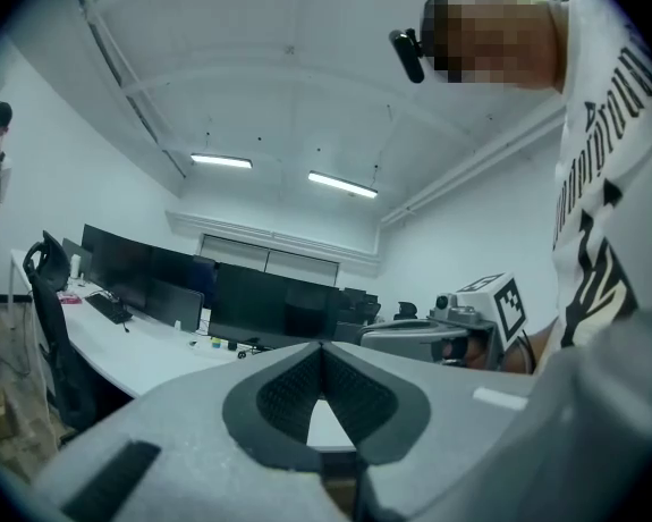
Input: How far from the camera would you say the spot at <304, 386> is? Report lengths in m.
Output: Maybe 0.083 meters.
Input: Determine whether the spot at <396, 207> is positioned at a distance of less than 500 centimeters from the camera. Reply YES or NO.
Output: YES
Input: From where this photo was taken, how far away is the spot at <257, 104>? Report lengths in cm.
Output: Looks like 187.3 centimeters.
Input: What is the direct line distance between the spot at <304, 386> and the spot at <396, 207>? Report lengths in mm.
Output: I get 4163 millimeters.
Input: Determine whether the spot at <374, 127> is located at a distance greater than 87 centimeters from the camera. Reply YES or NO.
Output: YES
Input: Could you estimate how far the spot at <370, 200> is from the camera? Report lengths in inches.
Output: I'd say 149.2 inches.
